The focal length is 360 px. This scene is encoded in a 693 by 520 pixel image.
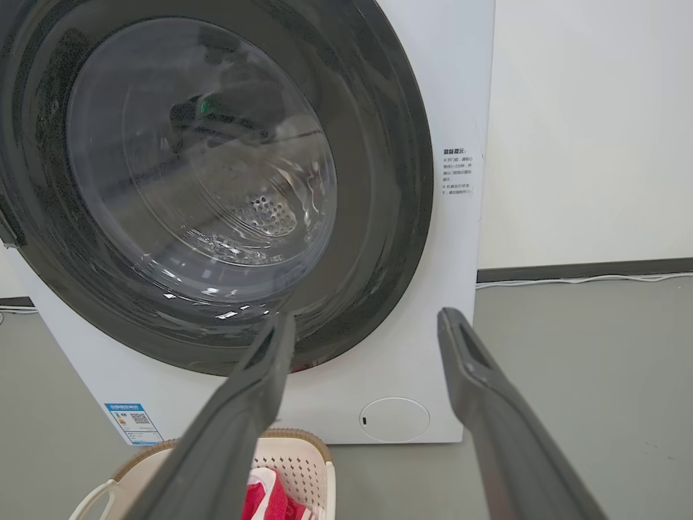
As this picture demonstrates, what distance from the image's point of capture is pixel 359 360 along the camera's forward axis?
0.49 m

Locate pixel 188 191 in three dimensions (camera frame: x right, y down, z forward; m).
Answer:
(-0.192, -0.084, 0.438)

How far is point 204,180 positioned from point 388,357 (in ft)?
1.07

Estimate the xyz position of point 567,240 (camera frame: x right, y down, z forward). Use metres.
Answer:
(0.586, -0.052, 0.909)

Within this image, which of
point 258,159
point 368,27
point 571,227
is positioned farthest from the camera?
point 571,227

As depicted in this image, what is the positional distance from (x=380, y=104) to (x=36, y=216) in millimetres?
405

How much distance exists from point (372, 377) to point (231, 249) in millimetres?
261

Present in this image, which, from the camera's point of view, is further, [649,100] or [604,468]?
[649,100]

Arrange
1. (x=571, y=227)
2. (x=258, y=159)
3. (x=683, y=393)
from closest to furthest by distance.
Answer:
(x=258, y=159), (x=683, y=393), (x=571, y=227)

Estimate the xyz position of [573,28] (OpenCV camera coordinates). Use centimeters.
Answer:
(45.9, -46.9, 68.1)

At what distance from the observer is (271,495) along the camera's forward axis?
0.47 metres

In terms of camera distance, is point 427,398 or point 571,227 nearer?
point 427,398

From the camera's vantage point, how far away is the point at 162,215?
1.481 feet

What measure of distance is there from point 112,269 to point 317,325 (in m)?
0.27

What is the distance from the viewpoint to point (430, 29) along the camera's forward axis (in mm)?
297

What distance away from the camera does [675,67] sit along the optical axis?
2.234 ft

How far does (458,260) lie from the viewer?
0.40 m

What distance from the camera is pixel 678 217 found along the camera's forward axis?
2.729 ft

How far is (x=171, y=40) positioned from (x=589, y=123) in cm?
83.9

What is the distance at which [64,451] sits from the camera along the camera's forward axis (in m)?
0.69

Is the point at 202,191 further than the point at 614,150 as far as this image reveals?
No

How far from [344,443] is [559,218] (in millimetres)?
748

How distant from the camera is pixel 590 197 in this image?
845 mm
